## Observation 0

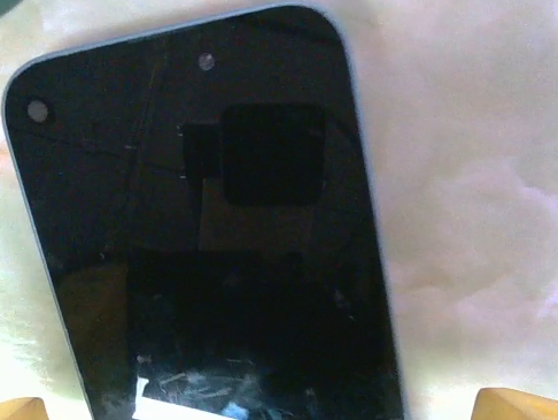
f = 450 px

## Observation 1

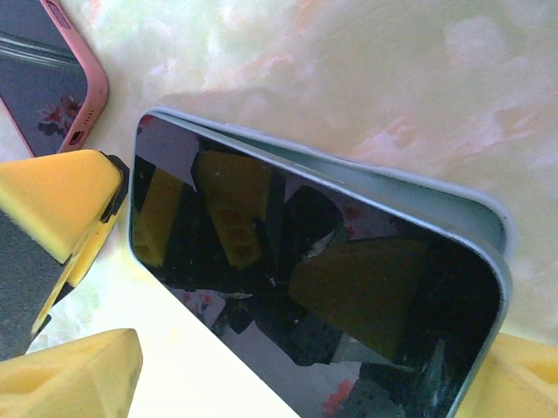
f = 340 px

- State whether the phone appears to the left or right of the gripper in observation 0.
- Left
